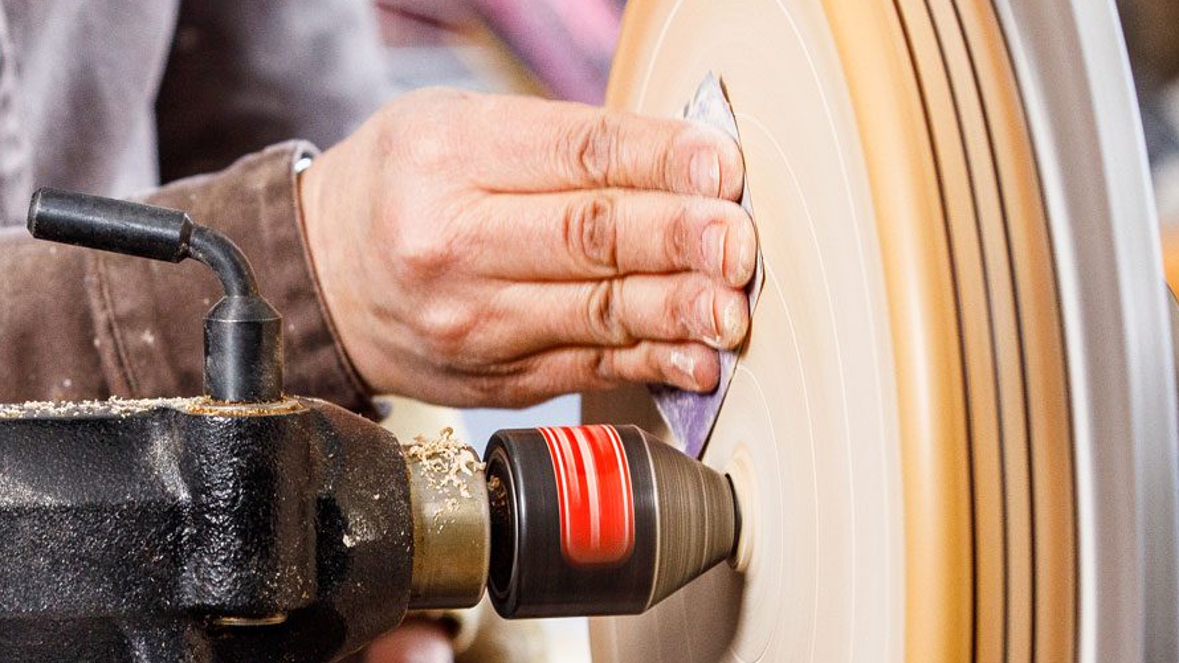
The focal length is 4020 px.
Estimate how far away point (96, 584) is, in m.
1.042
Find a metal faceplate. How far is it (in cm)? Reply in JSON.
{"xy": [1117, 491], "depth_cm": 101.2}
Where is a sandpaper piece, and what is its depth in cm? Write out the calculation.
Location: (680, 398)
Edge pixels: (693, 454), (717, 78)
Apparent span = sqrt((717 - 693)^2 + (454 - 78)^2) = 377 px
Real span ≈ 11.2 cm
Distance = focal length * real span / apparent span = 4020 * 11.2 / 377 = 119.4 cm
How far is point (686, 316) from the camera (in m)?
1.159
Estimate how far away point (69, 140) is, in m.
1.558
